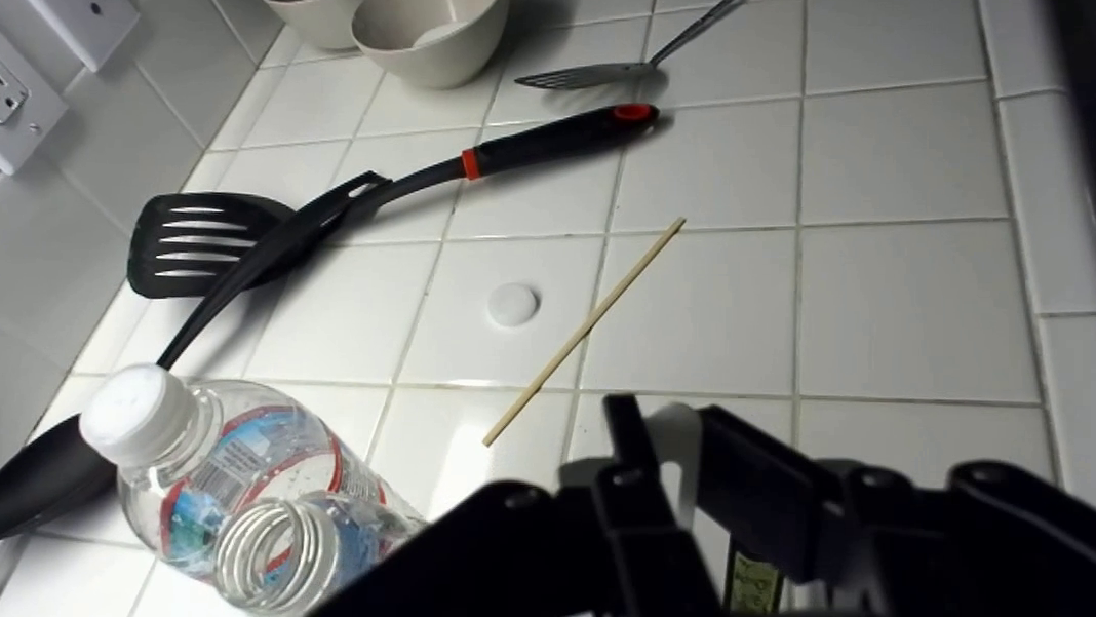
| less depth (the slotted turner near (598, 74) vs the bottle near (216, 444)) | bottle |
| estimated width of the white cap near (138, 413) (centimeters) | 2.6 |
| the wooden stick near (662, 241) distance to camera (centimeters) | 44.5 |
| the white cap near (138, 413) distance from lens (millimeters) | 204 |
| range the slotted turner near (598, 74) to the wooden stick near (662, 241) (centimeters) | 16.9 |
